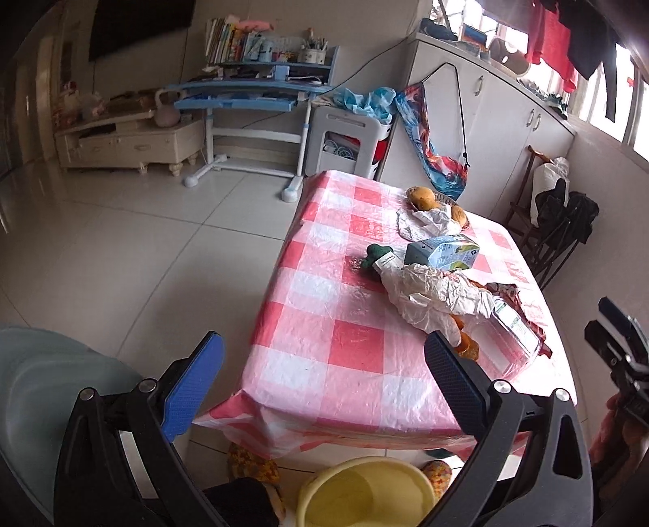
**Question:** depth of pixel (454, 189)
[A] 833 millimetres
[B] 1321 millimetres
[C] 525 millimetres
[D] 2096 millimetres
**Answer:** [B]

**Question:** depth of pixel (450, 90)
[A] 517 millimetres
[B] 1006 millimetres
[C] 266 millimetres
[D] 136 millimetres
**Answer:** [B]

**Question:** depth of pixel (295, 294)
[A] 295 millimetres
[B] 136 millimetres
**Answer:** [A]

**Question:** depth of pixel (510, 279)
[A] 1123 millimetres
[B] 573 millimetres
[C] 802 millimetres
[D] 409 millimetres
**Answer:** [D]

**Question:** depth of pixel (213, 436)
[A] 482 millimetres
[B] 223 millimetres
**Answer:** [A]

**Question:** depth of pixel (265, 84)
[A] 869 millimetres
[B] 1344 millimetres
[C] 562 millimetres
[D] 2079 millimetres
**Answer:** [A]

